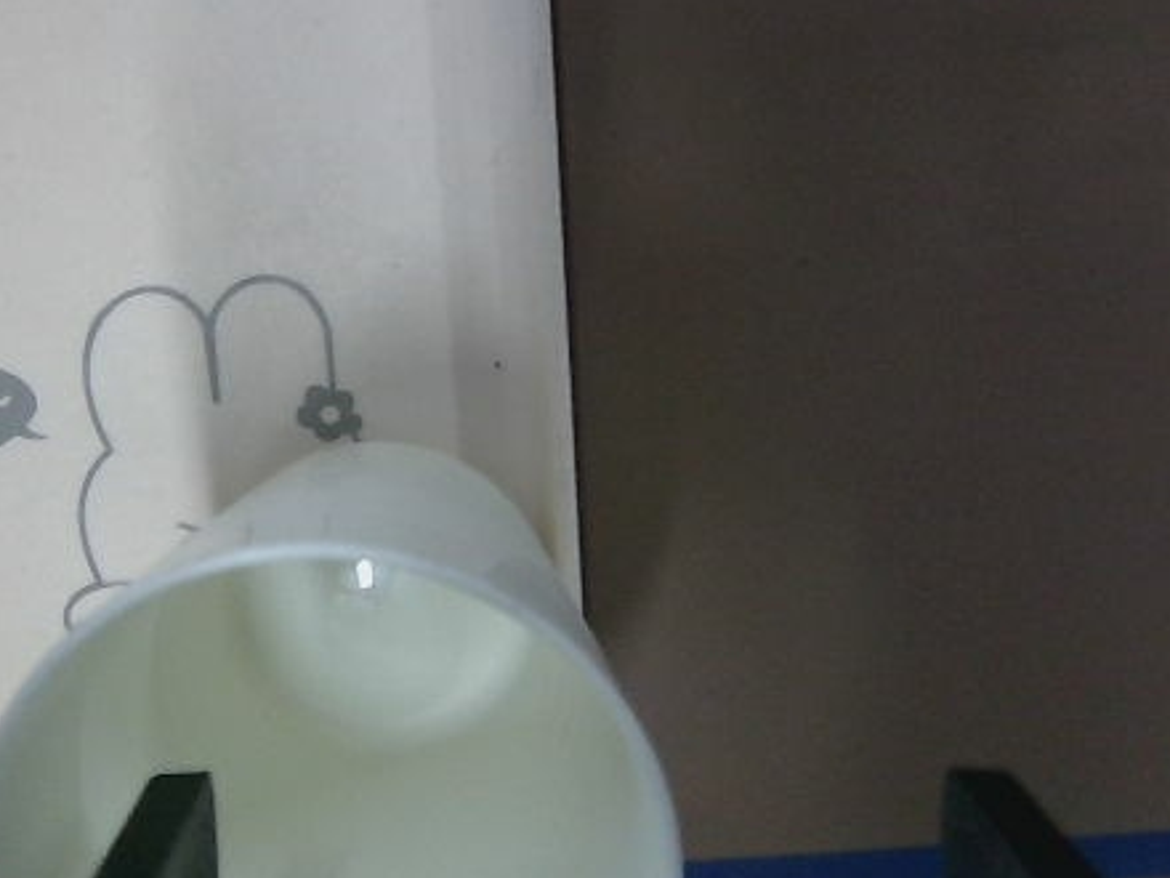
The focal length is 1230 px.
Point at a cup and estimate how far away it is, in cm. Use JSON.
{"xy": [362, 647], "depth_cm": 21.7}
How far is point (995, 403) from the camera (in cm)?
21.2
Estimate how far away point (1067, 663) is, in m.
0.222
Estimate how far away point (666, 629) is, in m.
0.219
